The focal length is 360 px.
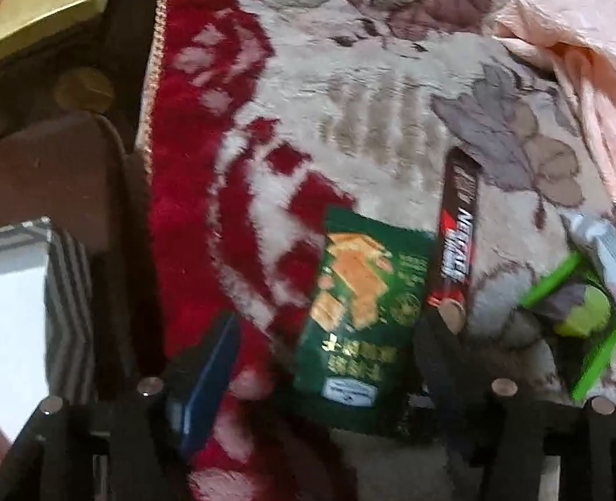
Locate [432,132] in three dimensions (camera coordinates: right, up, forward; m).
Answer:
(0.074, 0.070, 0.196)

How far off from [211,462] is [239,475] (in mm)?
14

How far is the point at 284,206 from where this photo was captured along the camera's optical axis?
173 millimetres

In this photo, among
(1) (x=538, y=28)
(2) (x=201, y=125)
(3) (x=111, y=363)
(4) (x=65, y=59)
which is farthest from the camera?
(4) (x=65, y=59)

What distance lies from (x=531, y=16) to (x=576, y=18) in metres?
0.046

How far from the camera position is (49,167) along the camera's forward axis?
165mm

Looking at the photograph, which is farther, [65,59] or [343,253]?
[65,59]

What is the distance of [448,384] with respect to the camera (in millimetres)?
82

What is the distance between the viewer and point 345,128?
192 mm

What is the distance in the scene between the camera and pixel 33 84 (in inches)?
11.02

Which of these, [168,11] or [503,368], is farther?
[168,11]

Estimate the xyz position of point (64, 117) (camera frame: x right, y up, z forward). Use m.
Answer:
(-0.155, 0.080, 0.176)

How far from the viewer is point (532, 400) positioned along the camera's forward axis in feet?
0.218

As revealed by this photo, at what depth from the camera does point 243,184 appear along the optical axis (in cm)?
18.0

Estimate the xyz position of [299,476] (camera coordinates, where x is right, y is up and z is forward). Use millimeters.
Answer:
(-5, -97, 131)

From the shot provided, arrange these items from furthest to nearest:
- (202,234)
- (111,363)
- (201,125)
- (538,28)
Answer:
(538,28), (201,125), (202,234), (111,363)

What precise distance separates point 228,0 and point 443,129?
195mm

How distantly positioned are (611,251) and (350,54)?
0.654 feet

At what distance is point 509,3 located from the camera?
0.788 ft

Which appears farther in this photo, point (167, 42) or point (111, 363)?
point (167, 42)

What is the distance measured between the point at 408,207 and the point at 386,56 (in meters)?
0.117

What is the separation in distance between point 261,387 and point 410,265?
3.34 inches

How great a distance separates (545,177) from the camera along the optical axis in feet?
0.652
